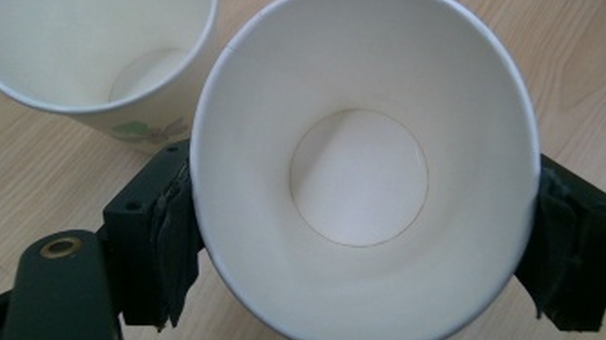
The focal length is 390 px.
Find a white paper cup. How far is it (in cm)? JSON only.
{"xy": [364, 165], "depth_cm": 13.2}
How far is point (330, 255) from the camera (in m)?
0.11
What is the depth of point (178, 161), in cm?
8.6
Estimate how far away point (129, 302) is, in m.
0.07
